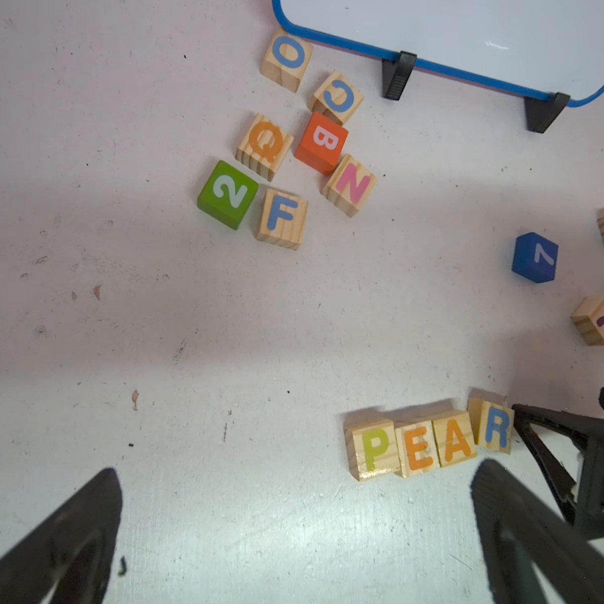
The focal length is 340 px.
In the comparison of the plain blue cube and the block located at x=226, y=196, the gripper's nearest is the block.
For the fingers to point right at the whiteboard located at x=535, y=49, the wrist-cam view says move up.
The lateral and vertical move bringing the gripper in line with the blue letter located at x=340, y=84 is 0.04 m right and 0.11 m up.
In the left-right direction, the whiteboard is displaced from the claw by 0.20 m right.
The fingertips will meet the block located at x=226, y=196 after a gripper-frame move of 0.04 m left, 0.04 m up and 0.16 m forward.
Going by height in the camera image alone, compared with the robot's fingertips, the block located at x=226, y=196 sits higher.
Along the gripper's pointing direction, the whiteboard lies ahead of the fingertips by 0.26 m.
